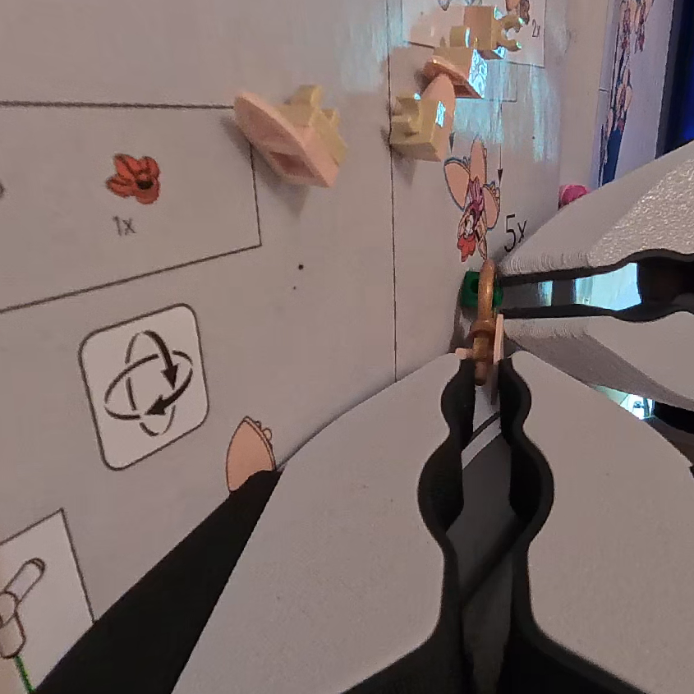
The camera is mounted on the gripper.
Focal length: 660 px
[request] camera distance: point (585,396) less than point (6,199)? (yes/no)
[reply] no
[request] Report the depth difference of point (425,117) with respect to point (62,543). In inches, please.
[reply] approx. 1.6 inches
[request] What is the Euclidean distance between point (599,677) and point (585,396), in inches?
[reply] approx. 2.1 inches
